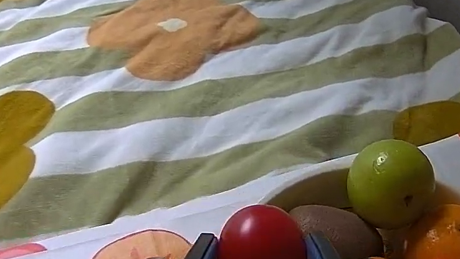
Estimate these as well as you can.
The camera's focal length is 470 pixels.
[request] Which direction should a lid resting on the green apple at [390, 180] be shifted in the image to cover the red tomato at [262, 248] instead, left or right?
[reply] Left.
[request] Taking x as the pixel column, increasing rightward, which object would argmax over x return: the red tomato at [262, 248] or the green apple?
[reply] The green apple.
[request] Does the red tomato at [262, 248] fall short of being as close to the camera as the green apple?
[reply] No.
